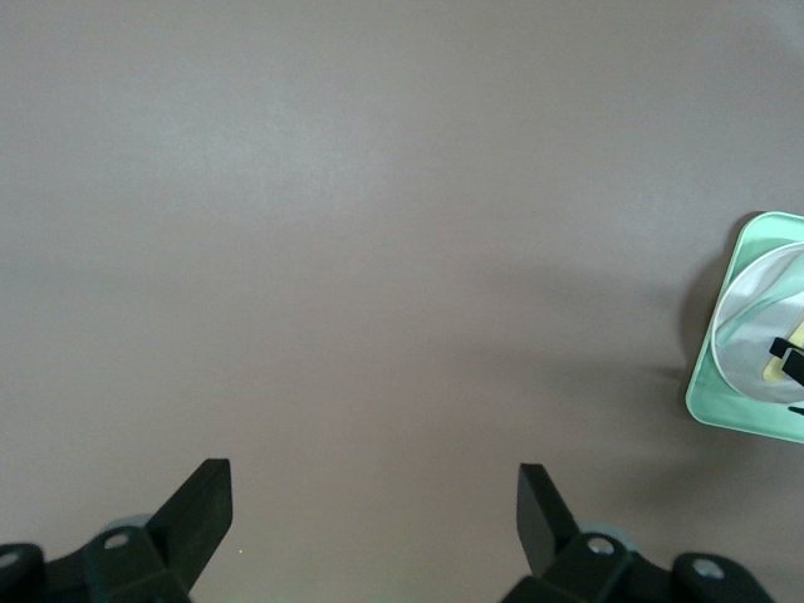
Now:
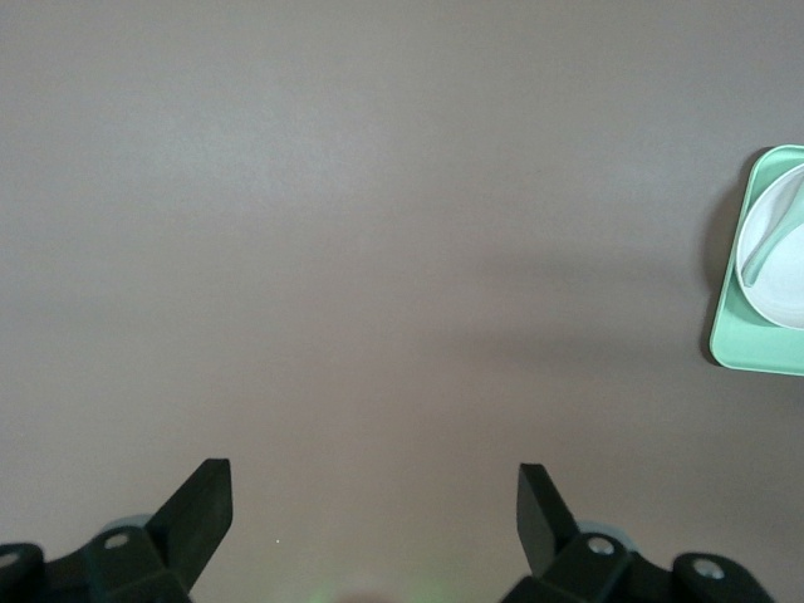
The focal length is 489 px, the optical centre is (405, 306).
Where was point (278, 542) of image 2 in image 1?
[240, 551]
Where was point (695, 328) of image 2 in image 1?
[672, 380]
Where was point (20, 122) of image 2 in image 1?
[26, 112]
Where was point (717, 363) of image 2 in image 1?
[690, 415]
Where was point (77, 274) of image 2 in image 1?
[66, 267]
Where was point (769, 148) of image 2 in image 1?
[759, 213]
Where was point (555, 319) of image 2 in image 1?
[536, 358]
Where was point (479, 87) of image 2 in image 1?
[482, 124]
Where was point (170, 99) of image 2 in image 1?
[177, 105]
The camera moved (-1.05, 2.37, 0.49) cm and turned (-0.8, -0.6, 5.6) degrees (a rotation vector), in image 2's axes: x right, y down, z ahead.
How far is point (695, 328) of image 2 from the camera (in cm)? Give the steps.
In image 1: (672, 380)
Lens distortion: small
With the camera's turn undone = (672, 380) rotated by (0.8, 0.6, -5.6) degrees = (684, 347)
Parallax in y = 347 − 328 = 19 px
Pixels from centre = 347 − 306 = 41 px
Depth = (focal length × move down − pixels from centre × move ahead) / parallax = (489 × 2.37 − 41 × 0.49) / 19 = (1158.93 − 20.09) / 19 = 1138.84 / 19 = 59.9 cm
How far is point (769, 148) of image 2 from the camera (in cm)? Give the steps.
In image 1: (759, 213)
Lens distortion: small
With the camera's turn undone = (759, 213) rotated by (0.8, 0.6, -5.6) degrees = (757, 170)
Parallax in y = 170 − 148 = 22 px
Pixels from centre = 170 − 306 = -136 px
Depth = (focal length × move down − pixels from centre × move ahead) / parallax = (489 × 2.37 − (-136) × 0.49) / 22 = (1158.93 − (-66.64)) / 22 = 1225.57 / 22 = 55.7 cm
